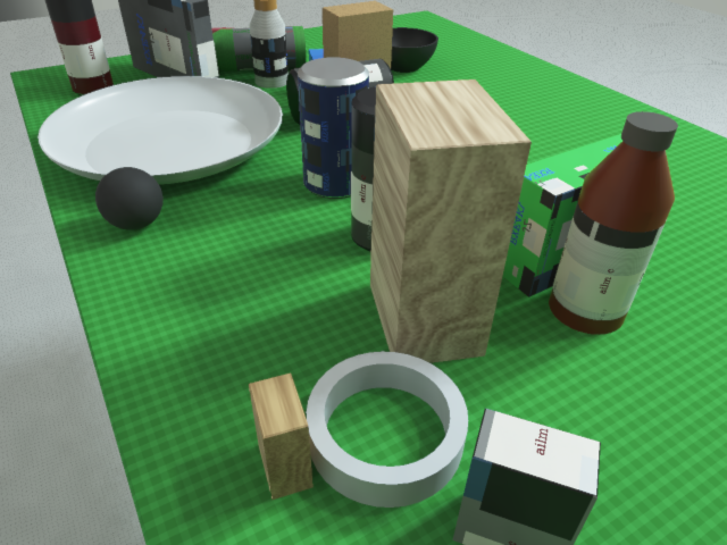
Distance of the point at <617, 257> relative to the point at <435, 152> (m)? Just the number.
0.17
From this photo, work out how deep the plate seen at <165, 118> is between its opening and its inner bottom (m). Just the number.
0.03
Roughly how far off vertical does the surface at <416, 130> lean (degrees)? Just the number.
90
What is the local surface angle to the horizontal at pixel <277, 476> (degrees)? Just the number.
90
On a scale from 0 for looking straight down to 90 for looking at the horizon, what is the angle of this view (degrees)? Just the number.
51
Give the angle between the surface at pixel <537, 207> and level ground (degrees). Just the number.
90
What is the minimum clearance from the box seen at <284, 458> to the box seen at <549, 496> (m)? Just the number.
0.08
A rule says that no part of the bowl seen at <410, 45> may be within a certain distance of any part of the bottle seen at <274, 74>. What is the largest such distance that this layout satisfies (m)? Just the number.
0.13
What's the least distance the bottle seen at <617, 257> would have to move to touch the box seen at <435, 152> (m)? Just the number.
0.07
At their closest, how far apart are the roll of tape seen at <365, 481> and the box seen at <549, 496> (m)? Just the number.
0.01
